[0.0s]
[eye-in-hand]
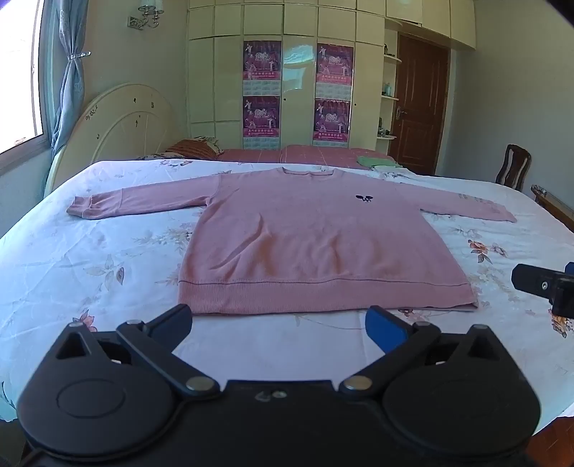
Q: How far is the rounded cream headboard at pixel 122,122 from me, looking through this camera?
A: 1256 mm
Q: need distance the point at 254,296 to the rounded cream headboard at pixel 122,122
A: 1503 mm
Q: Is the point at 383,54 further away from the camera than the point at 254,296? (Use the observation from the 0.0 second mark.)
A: yes
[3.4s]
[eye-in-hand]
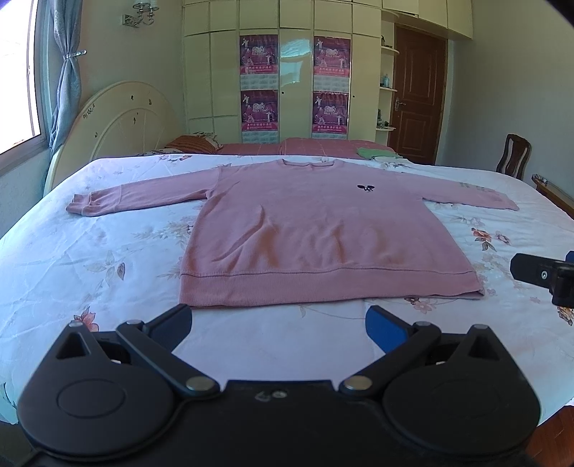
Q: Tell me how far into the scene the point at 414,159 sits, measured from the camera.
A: 3233 mm
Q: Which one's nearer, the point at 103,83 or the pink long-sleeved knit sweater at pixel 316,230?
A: the pink long-sleeved knit sweater at pixel 316,230
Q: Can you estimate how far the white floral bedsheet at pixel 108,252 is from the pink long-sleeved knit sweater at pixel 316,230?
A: 371 mm
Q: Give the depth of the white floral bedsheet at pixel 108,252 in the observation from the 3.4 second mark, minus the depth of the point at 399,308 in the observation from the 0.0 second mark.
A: 72 mm
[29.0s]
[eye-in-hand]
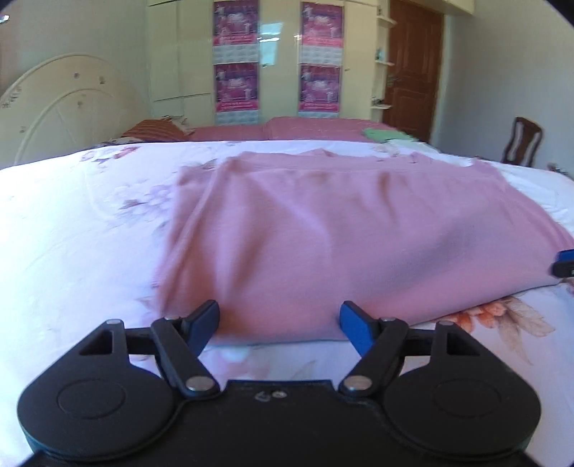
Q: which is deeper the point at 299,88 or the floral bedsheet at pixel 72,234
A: the point at 299,88
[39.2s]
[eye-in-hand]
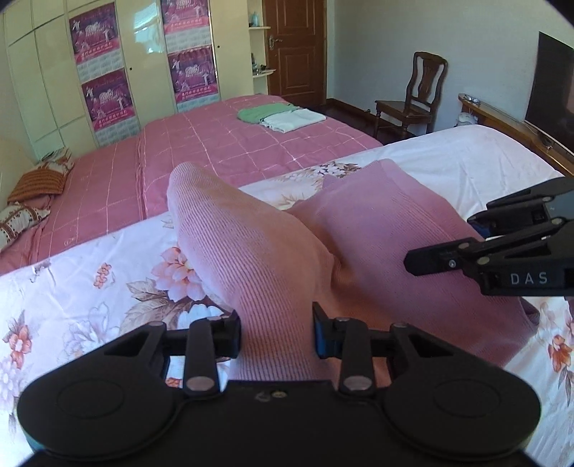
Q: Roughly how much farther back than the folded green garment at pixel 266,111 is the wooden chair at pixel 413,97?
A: 684 mm
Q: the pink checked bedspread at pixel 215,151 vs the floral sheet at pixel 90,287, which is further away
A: the pink checked bedspread
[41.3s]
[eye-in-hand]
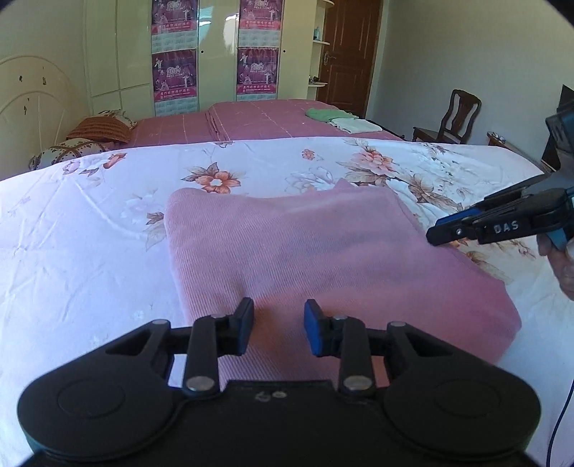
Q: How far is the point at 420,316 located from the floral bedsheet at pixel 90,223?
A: 333 mm
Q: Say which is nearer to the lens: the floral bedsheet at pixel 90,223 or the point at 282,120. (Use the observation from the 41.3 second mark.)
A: the floral bedsheet at pixel 90,223
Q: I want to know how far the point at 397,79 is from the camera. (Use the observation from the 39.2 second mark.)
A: 2123 mm
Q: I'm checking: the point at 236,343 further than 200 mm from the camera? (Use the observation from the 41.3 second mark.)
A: no
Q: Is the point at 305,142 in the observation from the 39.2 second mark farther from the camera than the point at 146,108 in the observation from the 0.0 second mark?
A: no
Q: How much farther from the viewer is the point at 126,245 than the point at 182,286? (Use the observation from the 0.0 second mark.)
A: 93 mm
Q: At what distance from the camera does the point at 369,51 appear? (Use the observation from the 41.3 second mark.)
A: 2601 mm
